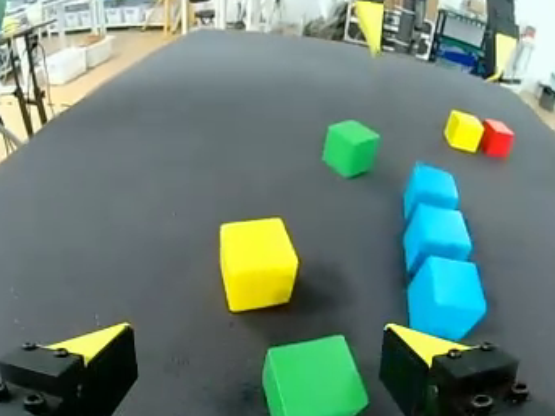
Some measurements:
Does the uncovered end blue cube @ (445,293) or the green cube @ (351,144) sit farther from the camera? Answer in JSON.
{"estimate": "green cube"}
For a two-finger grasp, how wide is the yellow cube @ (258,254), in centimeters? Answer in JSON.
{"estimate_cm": 3.2}
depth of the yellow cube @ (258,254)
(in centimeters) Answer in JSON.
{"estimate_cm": 14.6}
